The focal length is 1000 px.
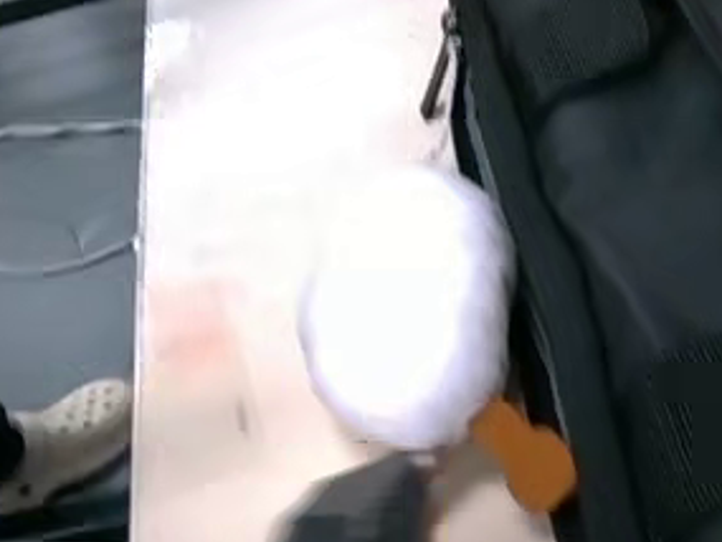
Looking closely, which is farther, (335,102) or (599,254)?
(335,102)

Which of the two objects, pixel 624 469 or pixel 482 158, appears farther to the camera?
pixel 482 158

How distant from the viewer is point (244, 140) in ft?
1.155

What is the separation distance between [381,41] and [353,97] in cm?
2.8

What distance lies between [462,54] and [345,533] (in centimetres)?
24.3

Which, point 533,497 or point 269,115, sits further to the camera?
point 269,115

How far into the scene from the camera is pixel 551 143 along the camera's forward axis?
10.46 inches

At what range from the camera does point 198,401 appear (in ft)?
0.936

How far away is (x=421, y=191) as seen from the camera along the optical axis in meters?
0.257

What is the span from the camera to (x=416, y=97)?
13.45 inches

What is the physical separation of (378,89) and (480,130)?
0.077 meters

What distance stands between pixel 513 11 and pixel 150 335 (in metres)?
0.144

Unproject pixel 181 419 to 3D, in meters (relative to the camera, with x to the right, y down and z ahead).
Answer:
(-0.049, 0.041, 0.283)

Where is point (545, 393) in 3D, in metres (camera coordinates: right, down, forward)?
(0.043, 0.029, 0.230)

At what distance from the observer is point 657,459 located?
0.192m

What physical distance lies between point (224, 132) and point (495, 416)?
165mm

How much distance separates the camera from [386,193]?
0.262 m

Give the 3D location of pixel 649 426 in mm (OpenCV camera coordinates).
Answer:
(59, 32, 198)

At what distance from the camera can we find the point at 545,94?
0.272 meters

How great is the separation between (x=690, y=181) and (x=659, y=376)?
0.193 ft

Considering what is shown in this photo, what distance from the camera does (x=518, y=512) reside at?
230 millimetres
